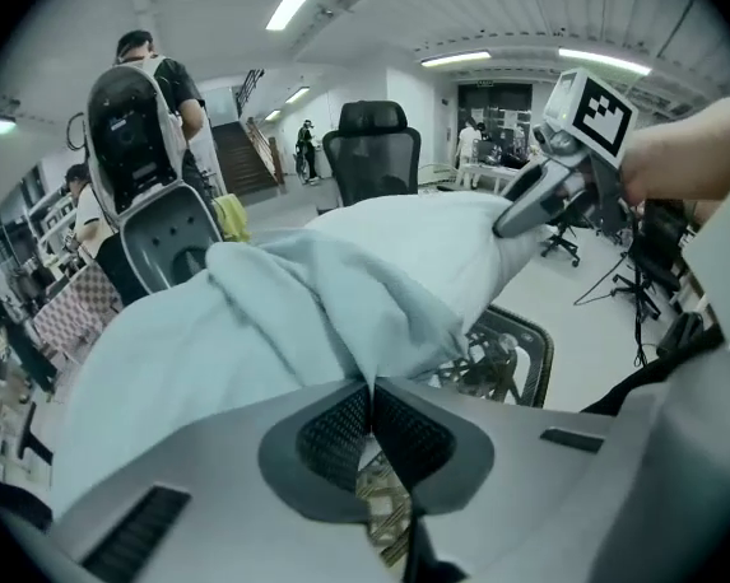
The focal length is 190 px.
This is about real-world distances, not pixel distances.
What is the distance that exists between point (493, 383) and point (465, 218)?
230 mm

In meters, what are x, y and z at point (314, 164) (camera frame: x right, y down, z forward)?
(-1.288, -3.130, 4.138)

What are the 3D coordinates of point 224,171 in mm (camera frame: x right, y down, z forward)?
(-3598, -3011, 3757)

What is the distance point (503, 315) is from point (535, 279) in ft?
5.380

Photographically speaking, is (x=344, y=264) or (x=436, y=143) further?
(x=436, y=143)

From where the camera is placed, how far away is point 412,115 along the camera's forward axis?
288.0 cm

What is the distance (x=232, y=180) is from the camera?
156.22 inches

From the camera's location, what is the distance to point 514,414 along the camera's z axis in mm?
54

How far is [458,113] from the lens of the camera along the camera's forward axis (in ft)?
11.425

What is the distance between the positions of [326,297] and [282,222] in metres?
3.100

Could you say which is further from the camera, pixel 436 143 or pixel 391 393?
pixel 436 143

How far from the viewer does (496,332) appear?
0.281m

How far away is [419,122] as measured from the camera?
121.31 inches

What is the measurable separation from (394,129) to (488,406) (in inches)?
45.80

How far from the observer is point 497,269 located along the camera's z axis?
174mm

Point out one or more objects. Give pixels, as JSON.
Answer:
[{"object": "pillowcase", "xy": [289, 327]}]

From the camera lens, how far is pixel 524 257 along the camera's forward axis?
0.608 feet

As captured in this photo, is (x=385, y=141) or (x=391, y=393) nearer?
(x=391, y=393)
